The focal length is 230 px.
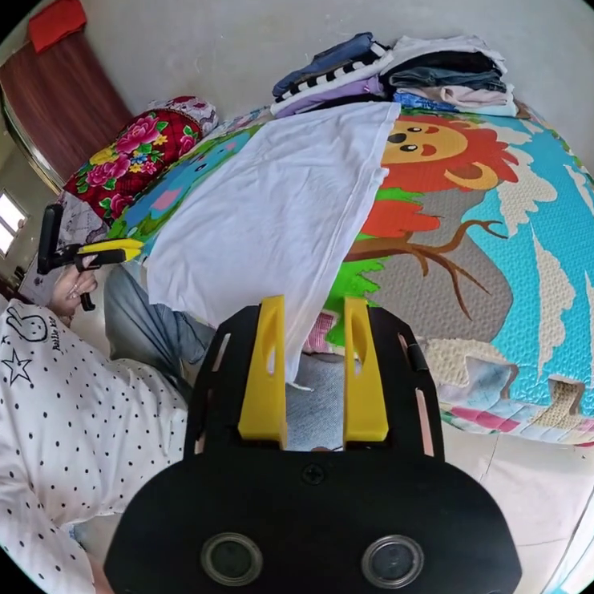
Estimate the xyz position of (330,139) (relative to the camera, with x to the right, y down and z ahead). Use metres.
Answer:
(0.066, -0.336, 0.407)

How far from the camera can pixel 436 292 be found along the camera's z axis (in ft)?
0.584

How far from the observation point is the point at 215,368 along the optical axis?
0.078 metres

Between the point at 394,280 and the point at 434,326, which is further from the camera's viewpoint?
the point at 394,280

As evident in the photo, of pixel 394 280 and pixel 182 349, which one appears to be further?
pixel 182 349

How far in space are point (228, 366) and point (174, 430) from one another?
422 millimetres

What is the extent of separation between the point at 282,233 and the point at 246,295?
9.6cm

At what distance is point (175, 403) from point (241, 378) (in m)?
0.455

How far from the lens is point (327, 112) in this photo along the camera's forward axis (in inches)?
19.92

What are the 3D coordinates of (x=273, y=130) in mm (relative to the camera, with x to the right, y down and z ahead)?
(-79, -503, 575)

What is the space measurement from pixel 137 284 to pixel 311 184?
0.667 meters

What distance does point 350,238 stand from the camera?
0.813 ft

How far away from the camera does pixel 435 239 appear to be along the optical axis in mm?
205

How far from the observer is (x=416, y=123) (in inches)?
14.84

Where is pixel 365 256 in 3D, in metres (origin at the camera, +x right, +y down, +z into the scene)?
(0.071, -0.043, 0.228)

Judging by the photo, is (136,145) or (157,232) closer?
(157,232)

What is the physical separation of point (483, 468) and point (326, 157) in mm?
998

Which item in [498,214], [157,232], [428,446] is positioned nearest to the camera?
[428,446]

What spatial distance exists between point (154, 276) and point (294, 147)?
15.88 inches

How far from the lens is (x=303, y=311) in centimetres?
22.4

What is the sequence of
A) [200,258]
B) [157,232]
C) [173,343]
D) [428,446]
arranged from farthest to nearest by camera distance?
[173,343]
[157,232]
[200,258]
[428,446]

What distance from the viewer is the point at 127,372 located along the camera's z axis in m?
0.391

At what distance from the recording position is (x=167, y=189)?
69.8 cm
